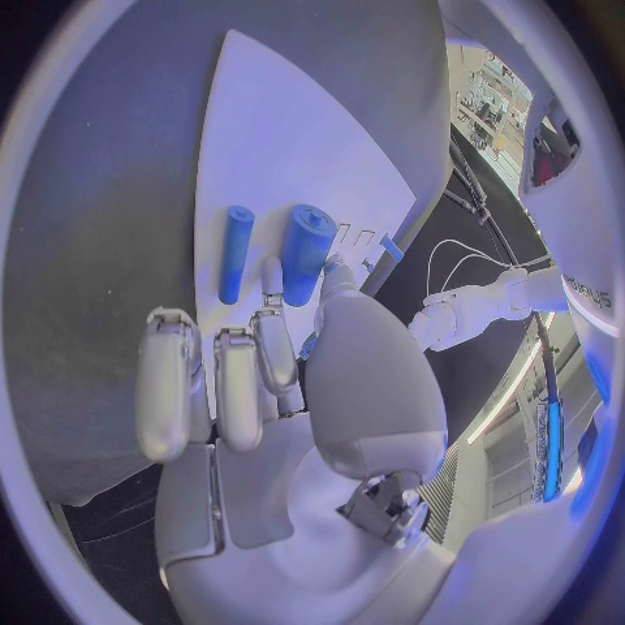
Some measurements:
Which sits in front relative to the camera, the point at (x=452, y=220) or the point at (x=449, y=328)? In the depth comparison of the point at (x=452, y=220) and the point at (x=449, y=328), the closer one is the point at (x=449, y=328).
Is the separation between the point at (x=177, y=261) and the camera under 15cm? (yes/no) yes
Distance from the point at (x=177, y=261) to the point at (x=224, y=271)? The point at (x=224, y=271) and the point at (x=177, y=261) are 2.8cm apart.
